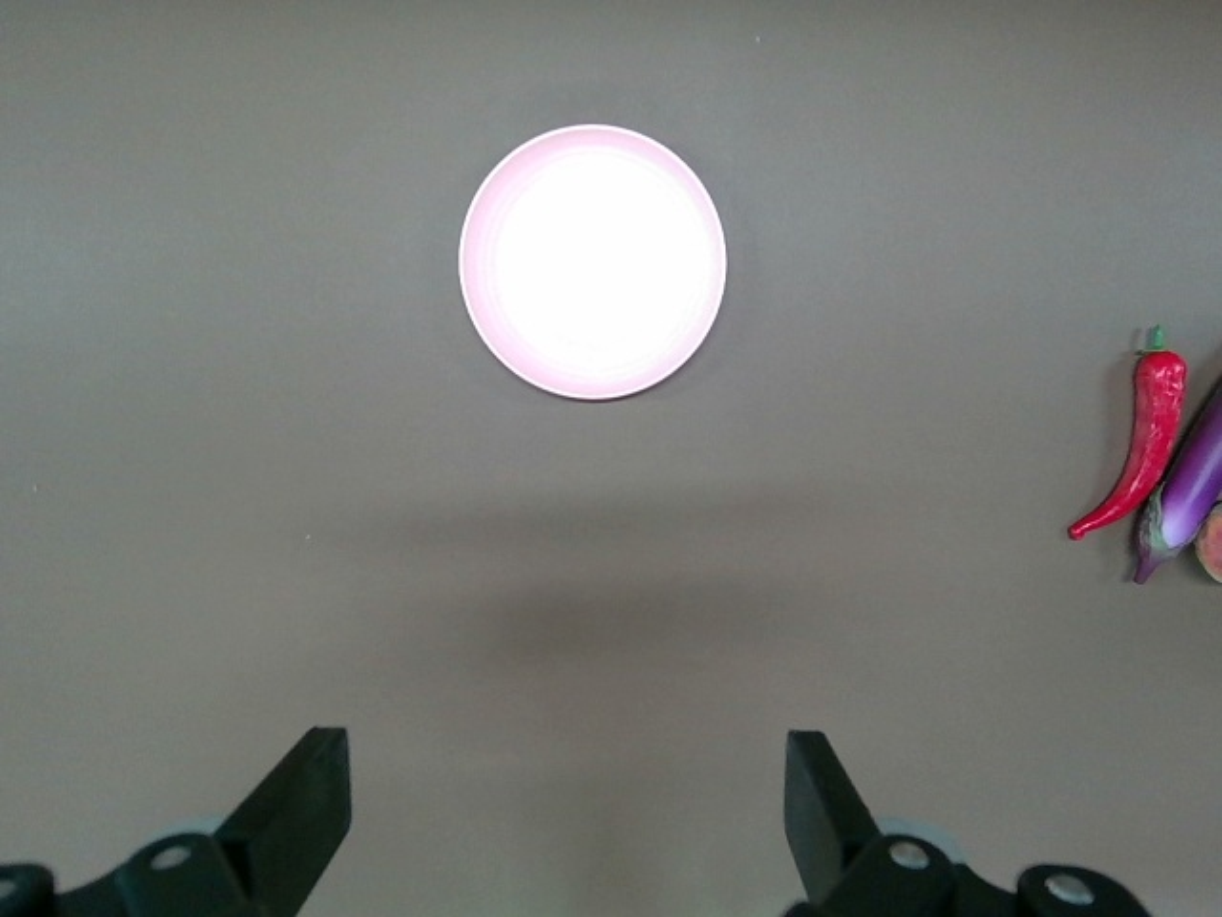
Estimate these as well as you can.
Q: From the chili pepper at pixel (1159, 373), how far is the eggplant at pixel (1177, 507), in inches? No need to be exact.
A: They're about 4 in apart.
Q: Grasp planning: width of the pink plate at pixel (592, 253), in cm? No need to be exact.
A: Around 20 cm, I'd say.
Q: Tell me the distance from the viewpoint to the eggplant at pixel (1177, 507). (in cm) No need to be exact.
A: Close to 57 cm.
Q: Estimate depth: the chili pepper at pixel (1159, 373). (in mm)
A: The chili pepper at pixel (1159, 373) sits about 563 mm away.
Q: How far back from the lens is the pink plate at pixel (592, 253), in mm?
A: I'd say 558 mm.
